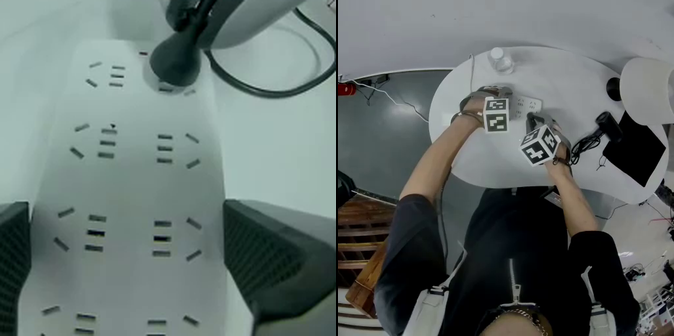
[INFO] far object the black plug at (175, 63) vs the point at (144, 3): The point at (144, 3)
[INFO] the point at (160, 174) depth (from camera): 4 in
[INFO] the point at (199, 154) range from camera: 5 in
